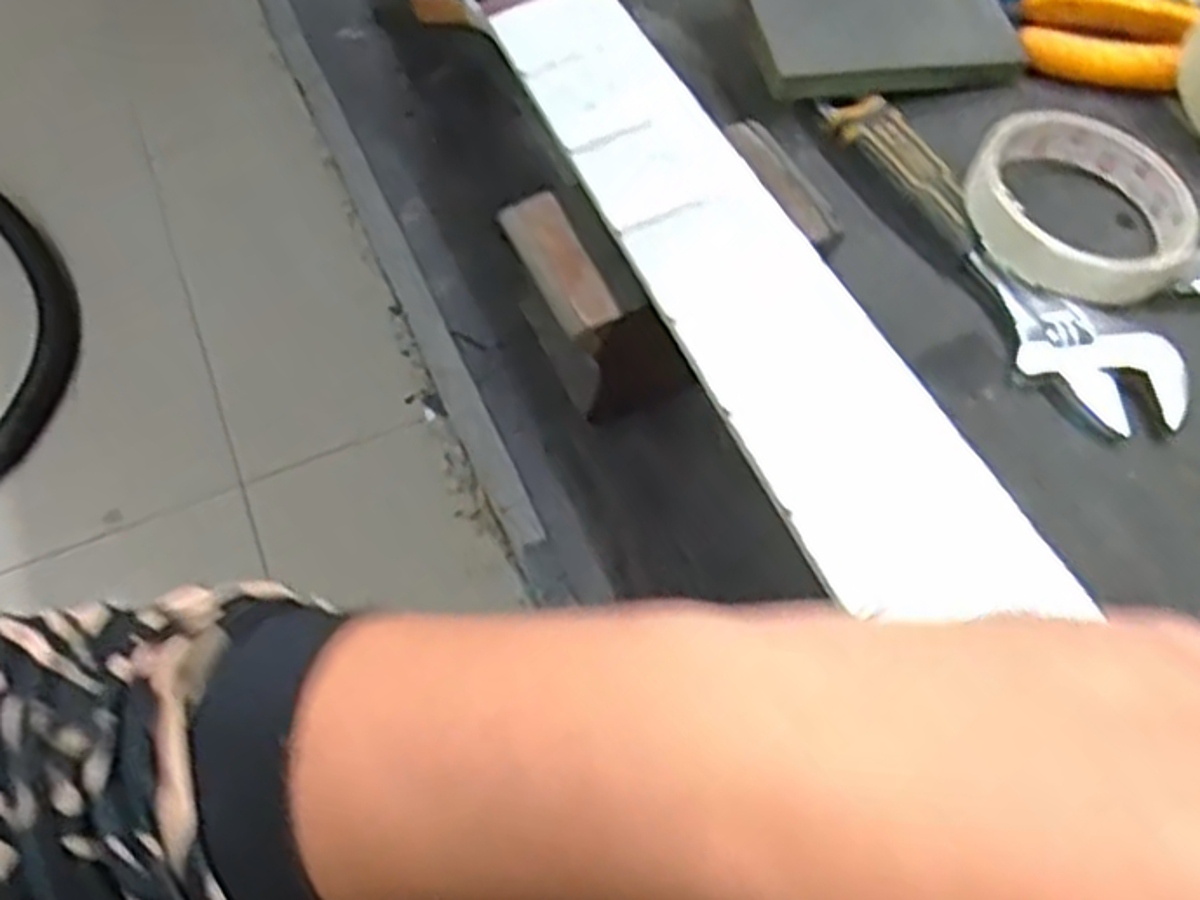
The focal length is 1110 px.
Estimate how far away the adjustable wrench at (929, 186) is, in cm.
43.3
